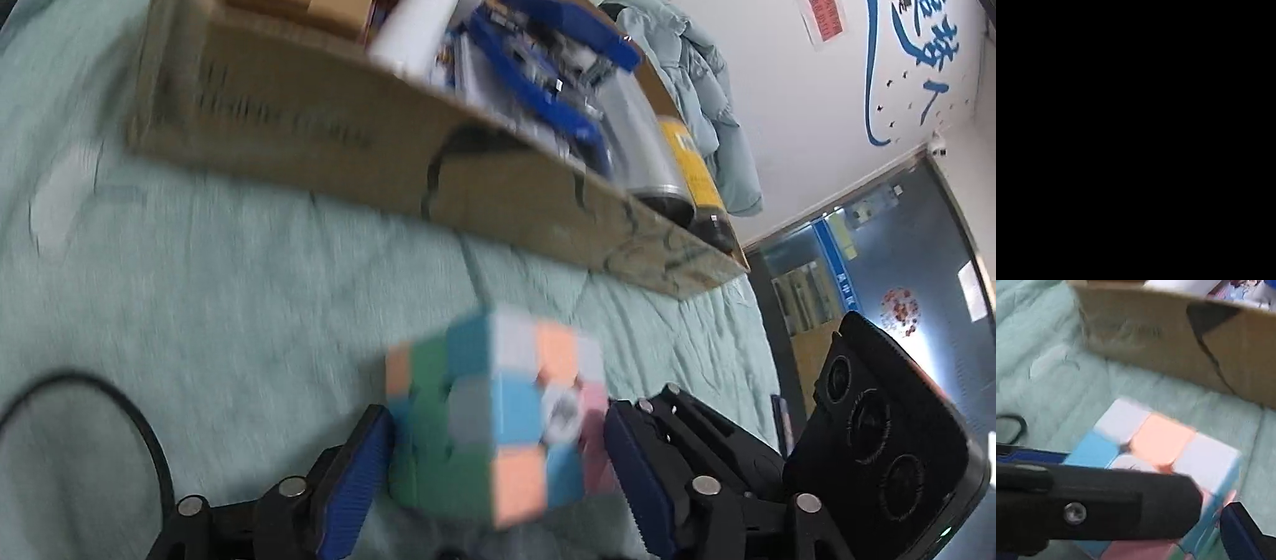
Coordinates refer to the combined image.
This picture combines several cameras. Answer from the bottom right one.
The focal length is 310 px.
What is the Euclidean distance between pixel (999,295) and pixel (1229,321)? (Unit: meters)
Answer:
Estimated: 0.350 m.
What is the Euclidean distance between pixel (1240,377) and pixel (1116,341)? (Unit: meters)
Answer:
Estimated: 0.092 m.
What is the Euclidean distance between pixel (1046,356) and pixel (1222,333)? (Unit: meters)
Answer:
Estimated: 0.181 m.
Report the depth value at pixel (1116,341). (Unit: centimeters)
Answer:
20.9 cm.
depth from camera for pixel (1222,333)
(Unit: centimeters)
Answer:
About 14.4 cm from the camera.
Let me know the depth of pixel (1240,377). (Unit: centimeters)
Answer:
About 16.1 cm.
